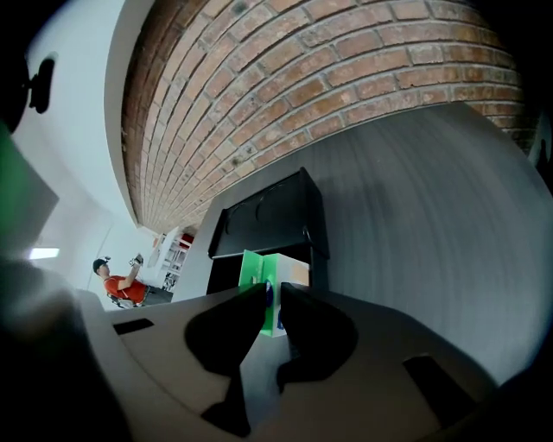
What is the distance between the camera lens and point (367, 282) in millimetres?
139

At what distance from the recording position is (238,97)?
30.1 centimetres

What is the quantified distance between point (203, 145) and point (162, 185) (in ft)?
2.086

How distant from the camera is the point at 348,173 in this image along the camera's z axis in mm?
244

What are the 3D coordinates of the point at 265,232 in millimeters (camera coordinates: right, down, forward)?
(-12, 25, 210)

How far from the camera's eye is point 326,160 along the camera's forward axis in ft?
1.009

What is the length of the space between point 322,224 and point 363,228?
0.064 metres

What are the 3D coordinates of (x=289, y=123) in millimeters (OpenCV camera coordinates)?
(51, -289, 352)

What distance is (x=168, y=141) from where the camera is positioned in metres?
0.459

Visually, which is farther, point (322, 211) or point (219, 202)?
point (219, 202)

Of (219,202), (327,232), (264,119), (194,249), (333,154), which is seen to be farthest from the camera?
(219,202)

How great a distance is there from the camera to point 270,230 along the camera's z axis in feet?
0.671

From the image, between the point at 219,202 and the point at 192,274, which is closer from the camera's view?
the point at 192,274

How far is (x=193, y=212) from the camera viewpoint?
1.078 metres

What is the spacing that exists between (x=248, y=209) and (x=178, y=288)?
1.835 feet

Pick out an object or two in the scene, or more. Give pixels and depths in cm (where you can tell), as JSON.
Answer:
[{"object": "container", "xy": [264, 220], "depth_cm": 22.6}, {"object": "package", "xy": [270, 293], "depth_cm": 10.7}, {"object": "brick wall", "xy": [286, 94]}]

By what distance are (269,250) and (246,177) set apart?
1.567ft

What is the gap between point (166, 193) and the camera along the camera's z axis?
2.916 feet
